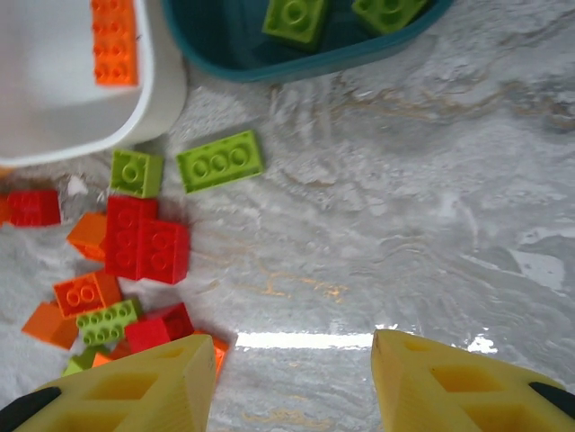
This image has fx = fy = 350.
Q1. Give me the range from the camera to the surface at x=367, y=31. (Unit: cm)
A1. Its depth is about 22.2 cm.

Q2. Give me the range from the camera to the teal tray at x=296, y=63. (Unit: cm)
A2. Its depth is about 17.9 cm.

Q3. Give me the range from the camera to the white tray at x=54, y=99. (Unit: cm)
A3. Its depth is about 29.1 cm.

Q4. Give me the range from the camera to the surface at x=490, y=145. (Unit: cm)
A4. Its depth is about 22.0 cm.

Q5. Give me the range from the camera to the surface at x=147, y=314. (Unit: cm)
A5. Its depth is about 29.7 cm.

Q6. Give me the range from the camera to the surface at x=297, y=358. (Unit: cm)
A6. Its depth is about 27.4 cm.

